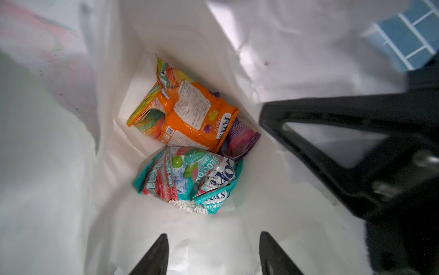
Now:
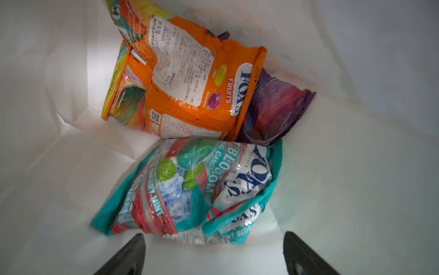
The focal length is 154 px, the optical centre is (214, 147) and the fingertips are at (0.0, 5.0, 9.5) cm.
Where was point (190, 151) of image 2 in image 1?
[192, 153]
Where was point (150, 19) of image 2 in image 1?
[182, 81]
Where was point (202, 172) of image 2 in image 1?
[195, 169]
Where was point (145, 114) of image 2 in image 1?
[163, 128]
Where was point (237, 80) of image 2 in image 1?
[222, 120]
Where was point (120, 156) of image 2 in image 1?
[138, 152]
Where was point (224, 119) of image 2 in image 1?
[212, 139]
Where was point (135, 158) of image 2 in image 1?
[147, 156]
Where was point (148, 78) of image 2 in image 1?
[169, 107]
